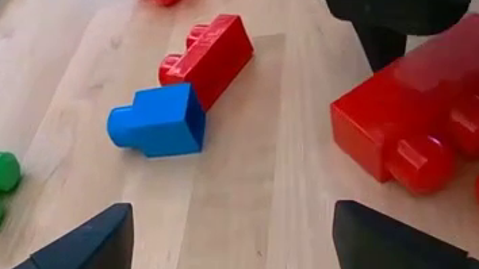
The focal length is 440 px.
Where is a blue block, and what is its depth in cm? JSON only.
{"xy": [160, 120], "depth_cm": 25.9}
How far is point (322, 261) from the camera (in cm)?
21.0
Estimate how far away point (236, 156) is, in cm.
26.6
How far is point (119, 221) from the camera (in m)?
0.09
